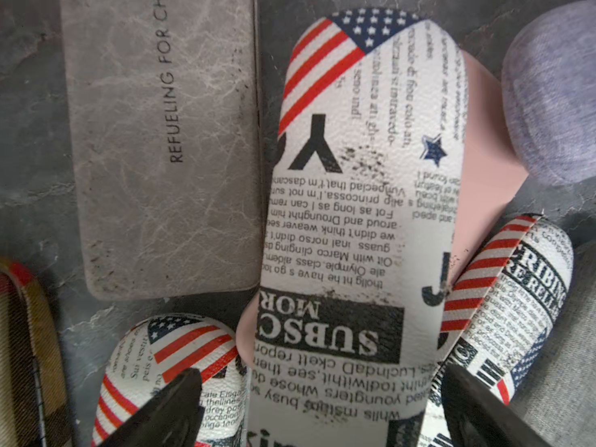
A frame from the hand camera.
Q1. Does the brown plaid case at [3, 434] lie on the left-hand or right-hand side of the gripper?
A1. The answer is left.

